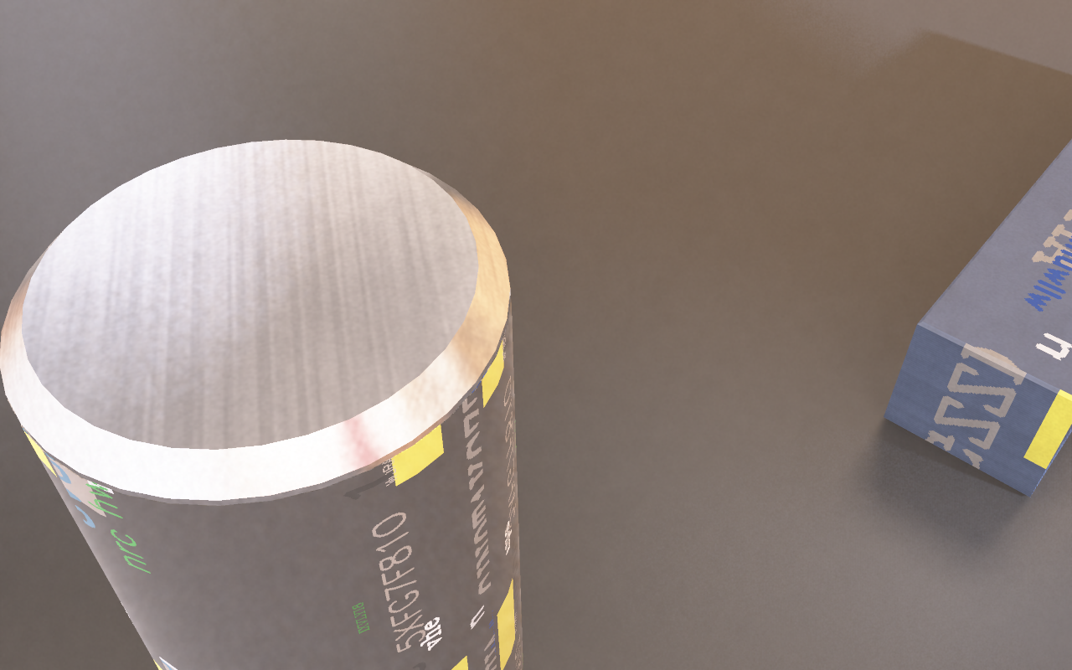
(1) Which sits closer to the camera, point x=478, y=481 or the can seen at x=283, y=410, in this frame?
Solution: can seen at x=283, y=410
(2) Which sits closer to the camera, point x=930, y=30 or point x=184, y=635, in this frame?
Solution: point x=184, y=635
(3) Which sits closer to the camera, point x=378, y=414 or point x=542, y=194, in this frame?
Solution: point x=378, y=414
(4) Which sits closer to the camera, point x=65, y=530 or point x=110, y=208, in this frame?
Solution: point x=110, y=208
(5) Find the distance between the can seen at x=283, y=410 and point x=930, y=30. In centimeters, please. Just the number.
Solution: 36.3
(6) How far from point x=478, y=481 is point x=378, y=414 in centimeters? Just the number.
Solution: 2.5
